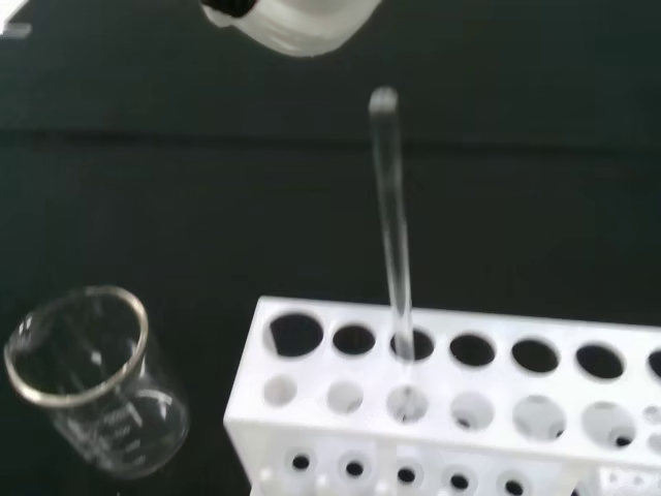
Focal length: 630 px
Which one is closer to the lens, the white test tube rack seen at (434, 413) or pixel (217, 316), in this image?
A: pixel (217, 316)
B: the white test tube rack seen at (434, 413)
B
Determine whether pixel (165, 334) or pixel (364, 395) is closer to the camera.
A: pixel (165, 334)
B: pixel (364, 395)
B
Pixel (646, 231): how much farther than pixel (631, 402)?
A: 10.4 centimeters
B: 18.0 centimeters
B
